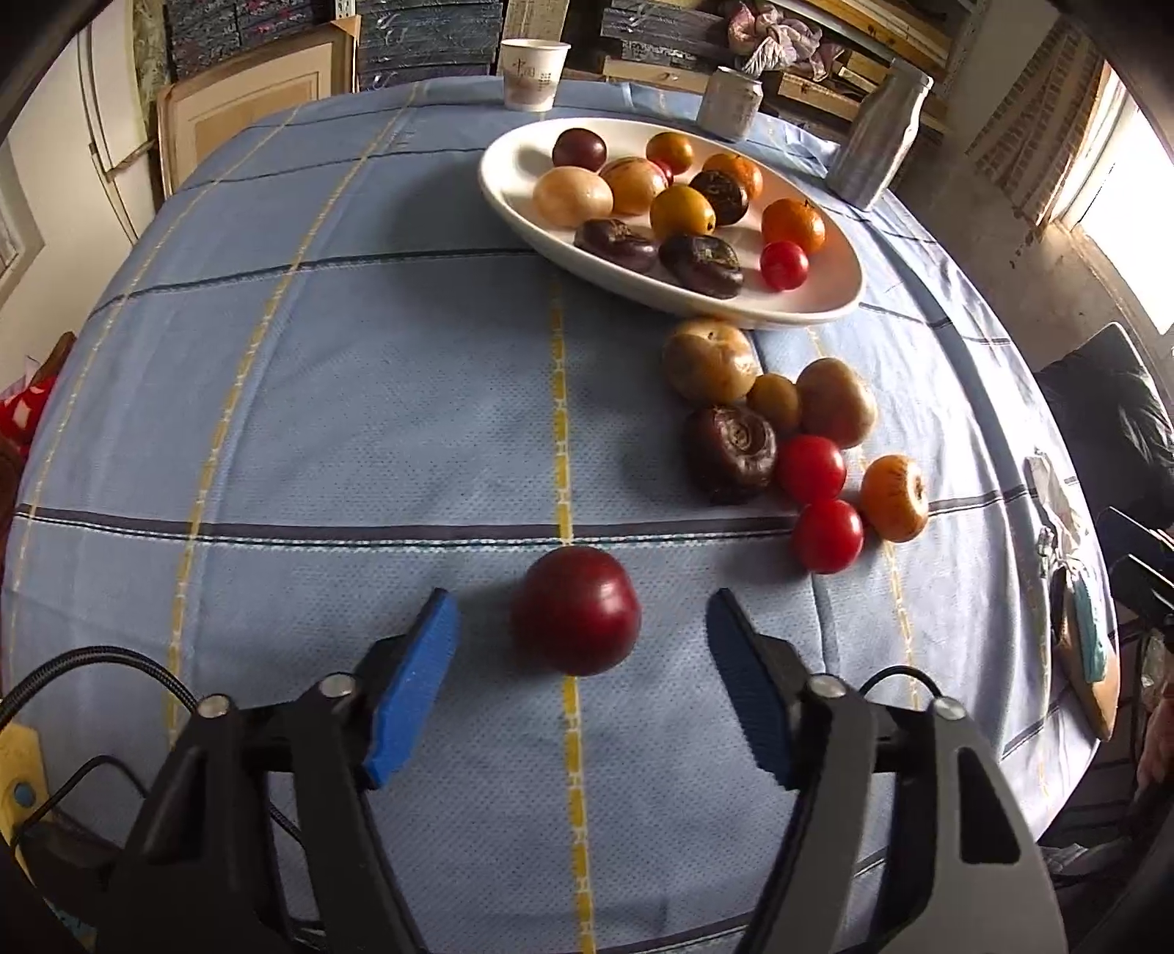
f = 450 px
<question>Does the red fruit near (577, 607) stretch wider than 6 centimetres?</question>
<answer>no</answer>
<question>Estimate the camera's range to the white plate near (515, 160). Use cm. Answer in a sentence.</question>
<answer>I'd say 24.2 centimetres.</answer>
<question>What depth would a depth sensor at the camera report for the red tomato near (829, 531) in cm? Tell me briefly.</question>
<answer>15.4 centimetres or so.</answer>
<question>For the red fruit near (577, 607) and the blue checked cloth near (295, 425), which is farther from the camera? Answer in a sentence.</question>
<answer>The blue checked cloth is more distant.</answer>
